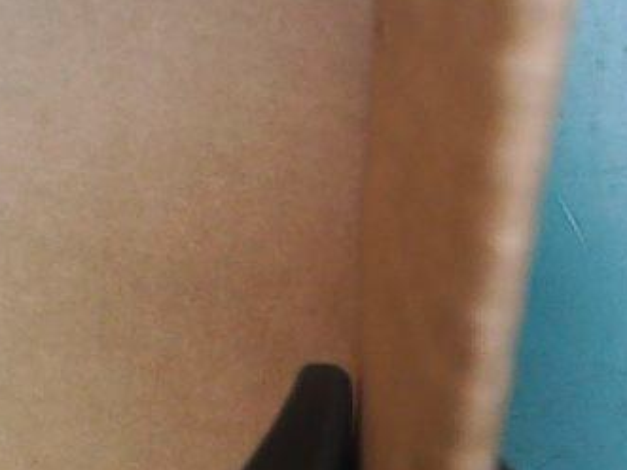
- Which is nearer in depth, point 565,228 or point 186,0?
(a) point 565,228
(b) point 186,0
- b
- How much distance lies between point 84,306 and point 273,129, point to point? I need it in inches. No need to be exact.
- 2 inches
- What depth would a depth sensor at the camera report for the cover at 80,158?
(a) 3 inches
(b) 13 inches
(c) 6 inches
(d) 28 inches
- c
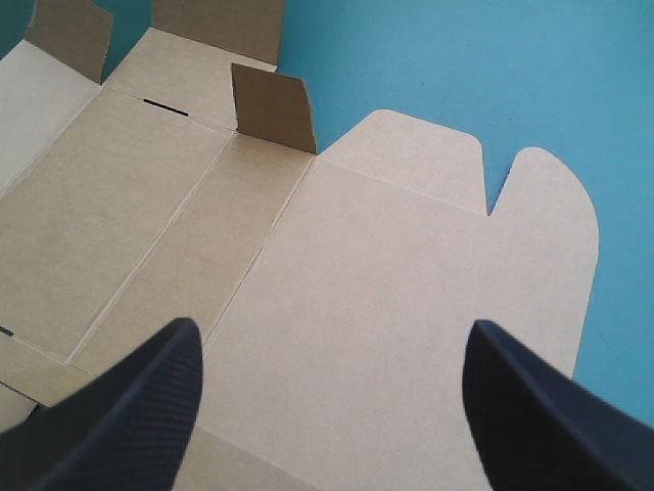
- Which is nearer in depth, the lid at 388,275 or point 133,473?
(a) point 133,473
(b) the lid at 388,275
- a
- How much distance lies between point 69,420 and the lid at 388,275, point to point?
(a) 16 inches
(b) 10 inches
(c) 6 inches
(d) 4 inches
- a
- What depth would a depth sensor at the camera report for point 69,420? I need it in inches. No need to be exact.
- 3 inches
